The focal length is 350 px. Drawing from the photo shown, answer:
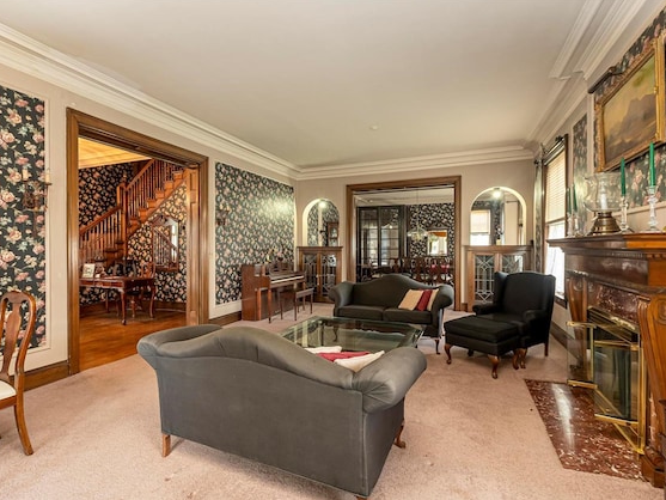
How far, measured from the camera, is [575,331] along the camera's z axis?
3.10m

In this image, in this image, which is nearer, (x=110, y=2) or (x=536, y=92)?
(x=110, y=2)

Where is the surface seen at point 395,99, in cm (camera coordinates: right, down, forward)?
(69, -169, 403)

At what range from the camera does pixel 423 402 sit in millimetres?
2795

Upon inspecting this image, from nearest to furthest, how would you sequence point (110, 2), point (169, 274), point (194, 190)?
point (110, 2) < point (194, 190) < point (169, 274)

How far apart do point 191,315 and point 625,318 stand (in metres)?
4.63

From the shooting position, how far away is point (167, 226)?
6449 mm

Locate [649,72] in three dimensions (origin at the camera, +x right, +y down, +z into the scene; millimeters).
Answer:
(1985, -1116, 2337)

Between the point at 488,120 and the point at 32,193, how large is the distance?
510 centimetres

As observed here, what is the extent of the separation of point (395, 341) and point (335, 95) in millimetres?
2647

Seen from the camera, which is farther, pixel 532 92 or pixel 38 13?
pixel 532 92

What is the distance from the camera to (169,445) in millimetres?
1997

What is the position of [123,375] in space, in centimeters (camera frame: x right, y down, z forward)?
(-199, 119, 327)

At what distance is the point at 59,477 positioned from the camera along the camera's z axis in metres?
1.79

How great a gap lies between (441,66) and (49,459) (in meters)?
4.11

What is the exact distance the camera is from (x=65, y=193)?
10.3 ft

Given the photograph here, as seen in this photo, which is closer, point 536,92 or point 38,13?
point 38,13

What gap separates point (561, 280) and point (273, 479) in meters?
4.30

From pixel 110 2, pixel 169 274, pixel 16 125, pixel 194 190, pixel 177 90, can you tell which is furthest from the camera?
pixel 169 274

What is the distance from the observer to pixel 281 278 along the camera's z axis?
20.5ft

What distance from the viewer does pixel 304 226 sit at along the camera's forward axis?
7626mm

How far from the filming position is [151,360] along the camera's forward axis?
6.30ft

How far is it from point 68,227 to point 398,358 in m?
3.26
